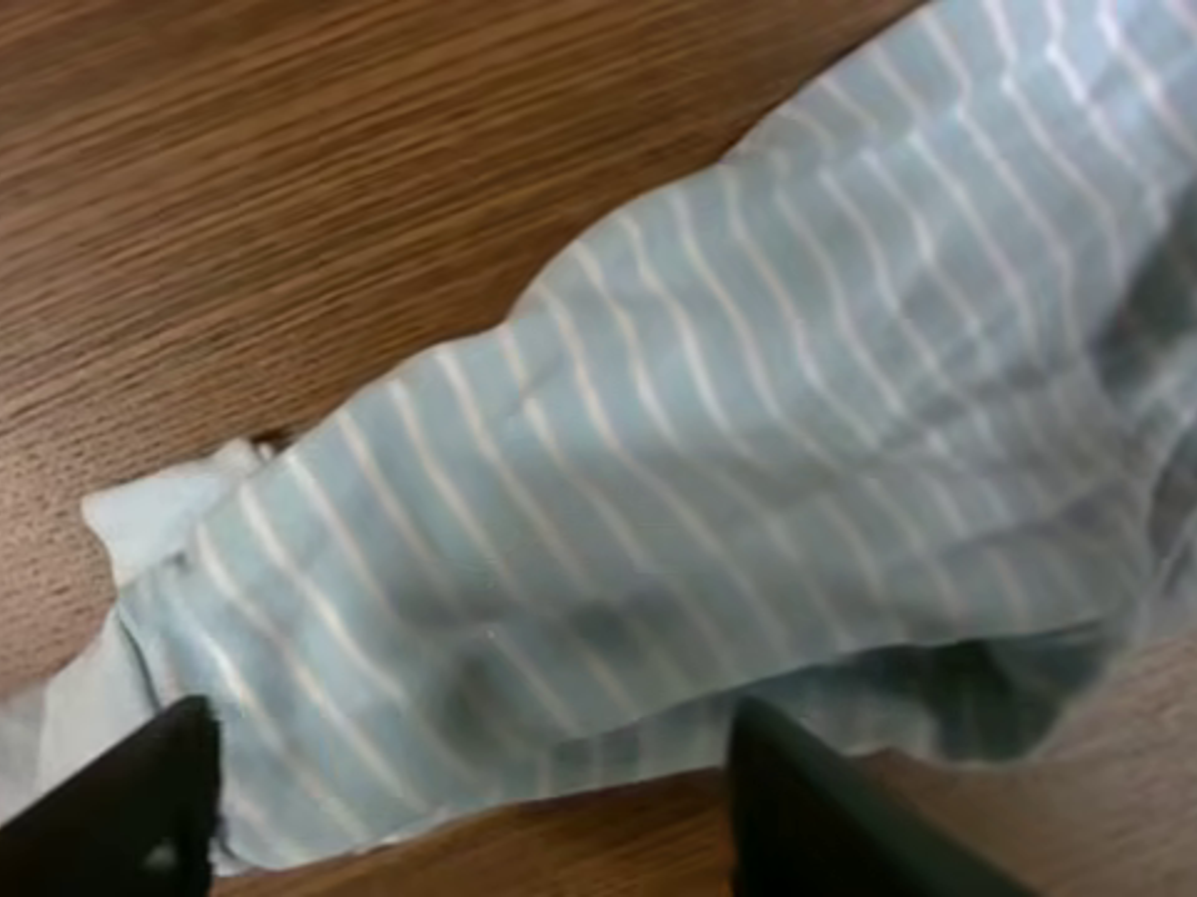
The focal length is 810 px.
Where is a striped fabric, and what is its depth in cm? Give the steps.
Location: (836, 464)
Opposite edges: (543, 272), (862, 751)
Apparent size = √((862 − 543)² + (751 − 272)²) = 576 px
Physical size ≈ 10.7 cm
Distance = focal length × physical size / apparent size = 810 × 10.7 / 576 = 15.0 cm
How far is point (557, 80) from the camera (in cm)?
14.8
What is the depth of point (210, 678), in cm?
13.8
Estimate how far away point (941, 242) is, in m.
0.15
